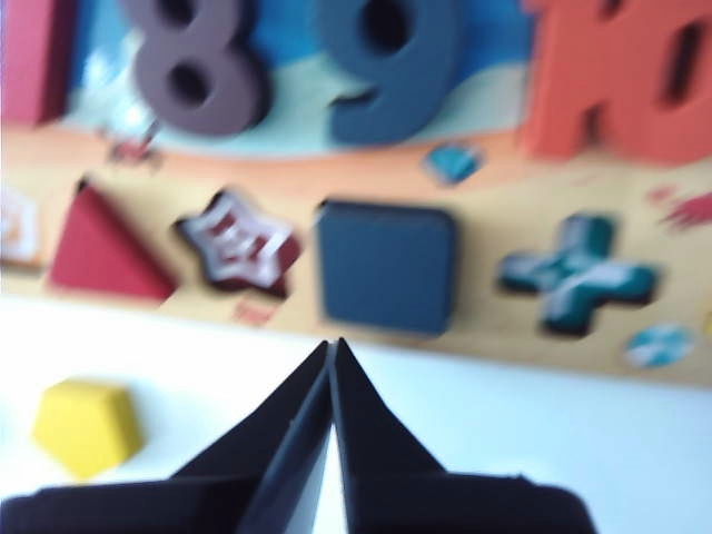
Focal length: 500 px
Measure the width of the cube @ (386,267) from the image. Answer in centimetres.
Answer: approx. 3.5 cm
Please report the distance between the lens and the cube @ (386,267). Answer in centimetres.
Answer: approx. 12.6 cm
